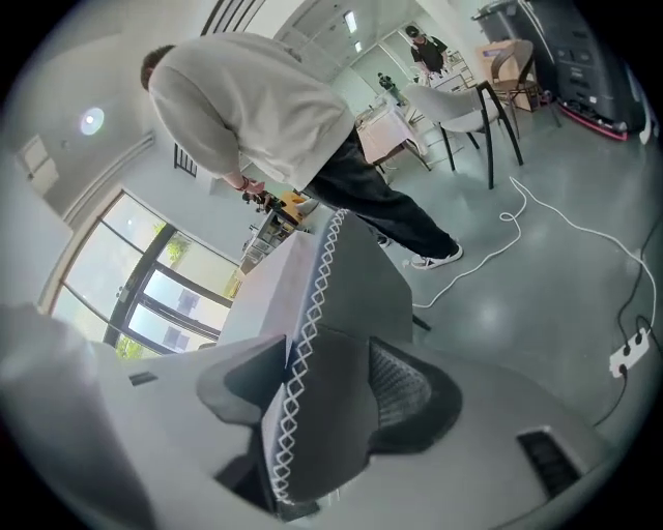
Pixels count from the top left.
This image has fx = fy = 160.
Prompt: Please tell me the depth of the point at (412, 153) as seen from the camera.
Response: Depth: 117.2 cm.

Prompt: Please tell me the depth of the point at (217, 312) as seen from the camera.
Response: Depth: 320.5 cm.

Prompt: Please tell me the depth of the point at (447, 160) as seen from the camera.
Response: Depth: 110.4 cm.

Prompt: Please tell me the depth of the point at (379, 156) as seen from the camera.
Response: Depth: 122.4 cm.

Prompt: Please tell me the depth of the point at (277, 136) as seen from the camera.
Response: Depth: 36.5 cm.

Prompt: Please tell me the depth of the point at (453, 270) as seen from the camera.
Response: Depth: 73.9 cm.

